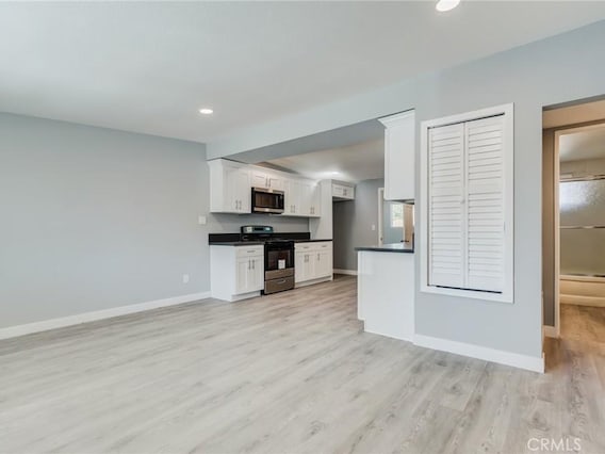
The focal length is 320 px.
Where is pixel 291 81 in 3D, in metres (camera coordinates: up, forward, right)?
(1.37, 2.98, -0.10)

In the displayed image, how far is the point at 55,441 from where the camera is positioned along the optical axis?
5.77 ft

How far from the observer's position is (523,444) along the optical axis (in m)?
1.57

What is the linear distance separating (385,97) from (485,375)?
8.53 feet

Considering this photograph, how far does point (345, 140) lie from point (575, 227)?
442cm

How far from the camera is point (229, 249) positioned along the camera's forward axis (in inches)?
201

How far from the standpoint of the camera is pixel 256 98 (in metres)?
3.42

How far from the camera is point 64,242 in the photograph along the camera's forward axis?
159 inches

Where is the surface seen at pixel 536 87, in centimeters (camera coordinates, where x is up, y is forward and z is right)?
(106, 234, 179)

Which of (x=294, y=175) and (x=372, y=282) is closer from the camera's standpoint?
(x=372, y=282)

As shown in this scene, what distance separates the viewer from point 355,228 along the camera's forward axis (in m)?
8.37

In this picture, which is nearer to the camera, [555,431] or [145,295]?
[555,431]

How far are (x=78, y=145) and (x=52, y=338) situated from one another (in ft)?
7.66

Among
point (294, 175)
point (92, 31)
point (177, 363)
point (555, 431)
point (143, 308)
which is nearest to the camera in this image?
point (555, 431)

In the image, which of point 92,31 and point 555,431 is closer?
point 555,431

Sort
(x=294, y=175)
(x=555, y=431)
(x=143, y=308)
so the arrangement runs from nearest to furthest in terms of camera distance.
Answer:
1. (x=555, y=431)
2. (x=143, y=308)
3. (x=294, y=175)

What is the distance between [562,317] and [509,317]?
235 centimetres

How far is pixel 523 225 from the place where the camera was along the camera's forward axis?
7.88ft

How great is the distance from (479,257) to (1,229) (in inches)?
194

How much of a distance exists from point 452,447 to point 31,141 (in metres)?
5.01

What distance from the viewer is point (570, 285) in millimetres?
4773

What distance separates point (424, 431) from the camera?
172 centimetres

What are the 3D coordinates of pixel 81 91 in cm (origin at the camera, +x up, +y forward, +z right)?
(134, 320, -217)
